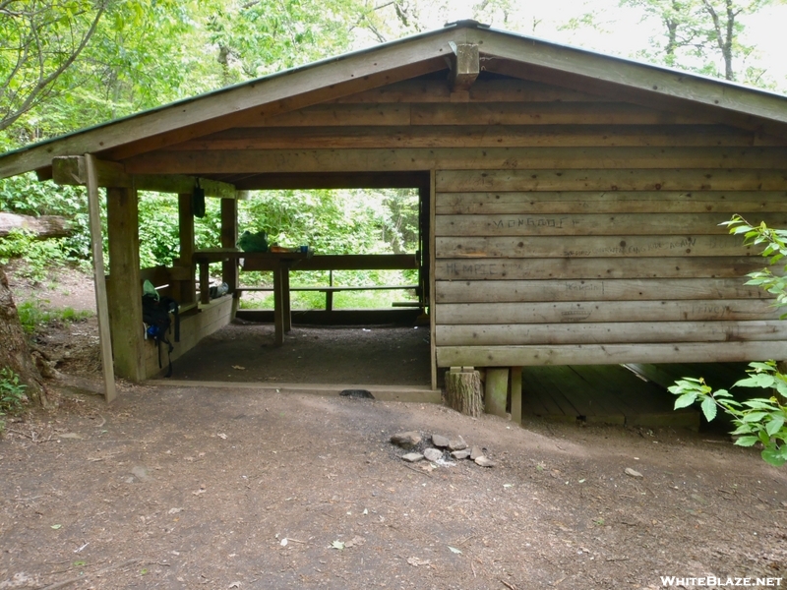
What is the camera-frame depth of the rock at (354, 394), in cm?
592.2
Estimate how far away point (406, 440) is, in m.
4.820
